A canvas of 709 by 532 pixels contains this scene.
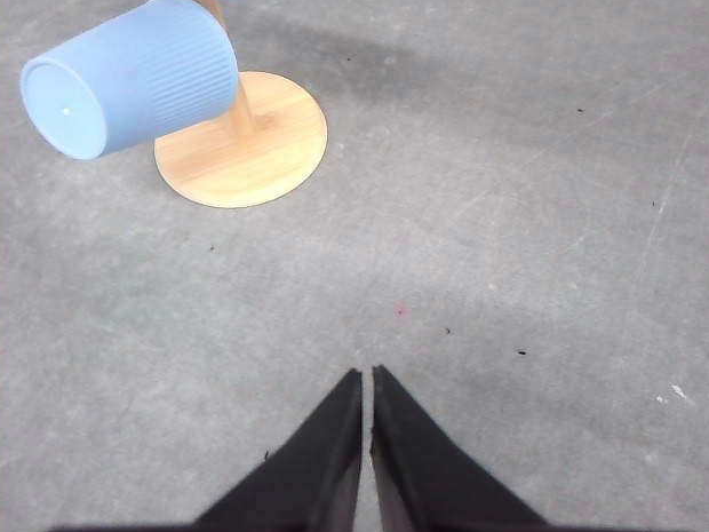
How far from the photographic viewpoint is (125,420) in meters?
0.351

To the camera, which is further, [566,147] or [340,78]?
[340,78]

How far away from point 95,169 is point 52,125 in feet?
0.582

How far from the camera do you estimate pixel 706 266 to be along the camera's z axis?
390 millimetres

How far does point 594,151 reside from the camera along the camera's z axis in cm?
44.7

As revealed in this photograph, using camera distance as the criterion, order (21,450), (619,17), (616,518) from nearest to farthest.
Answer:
1. (616,518)
2. (21,450)
3. (619,17)

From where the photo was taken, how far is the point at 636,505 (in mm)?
314

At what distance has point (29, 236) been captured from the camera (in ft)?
1.396

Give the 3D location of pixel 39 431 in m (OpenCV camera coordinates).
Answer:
(-0.208, 0.110, 0.350)

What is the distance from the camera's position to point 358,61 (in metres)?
0.513

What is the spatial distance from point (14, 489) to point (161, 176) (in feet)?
0.830

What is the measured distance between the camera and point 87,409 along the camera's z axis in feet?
1.167

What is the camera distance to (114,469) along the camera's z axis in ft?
1.103

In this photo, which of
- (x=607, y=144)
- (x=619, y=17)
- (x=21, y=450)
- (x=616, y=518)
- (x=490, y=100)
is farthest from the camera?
(x=619, y=17)

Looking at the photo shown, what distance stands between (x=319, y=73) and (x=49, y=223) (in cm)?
27.5

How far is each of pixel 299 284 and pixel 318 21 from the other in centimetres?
30.9

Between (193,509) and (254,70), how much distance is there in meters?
0.391

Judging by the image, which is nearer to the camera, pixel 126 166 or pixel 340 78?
pixel 126 166

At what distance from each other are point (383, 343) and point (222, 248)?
15.0 cm

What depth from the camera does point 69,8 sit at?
0.568m

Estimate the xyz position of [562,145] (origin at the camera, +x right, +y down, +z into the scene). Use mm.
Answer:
(183, -106, 452)

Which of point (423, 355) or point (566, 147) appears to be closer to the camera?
point (423, 355)

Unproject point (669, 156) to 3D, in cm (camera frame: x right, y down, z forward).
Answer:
(27.2, -9.5, 44.2)
